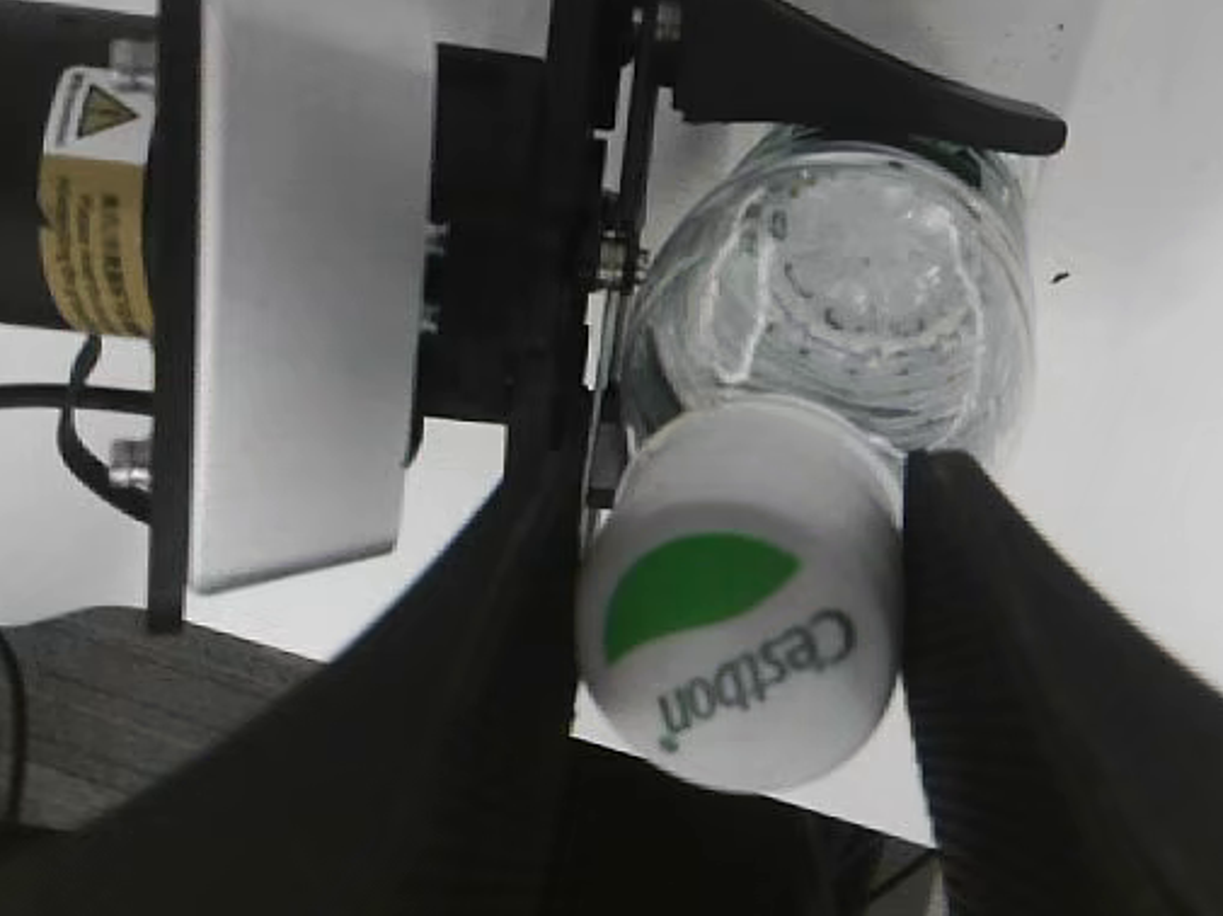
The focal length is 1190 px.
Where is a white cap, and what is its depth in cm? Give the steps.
Position in the image: (742, 631)
Edges: (739, 401), (739, 793)
Span in pixels = 793 − 401 = 392 px
True span ≈ 3.7 cm
Distance = focal length × true span / span in pixels = 1190 × 3.7 / 392 = 11.2 cm
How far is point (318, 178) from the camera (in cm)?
11.9
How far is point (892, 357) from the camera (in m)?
0.174
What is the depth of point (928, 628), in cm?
10.6
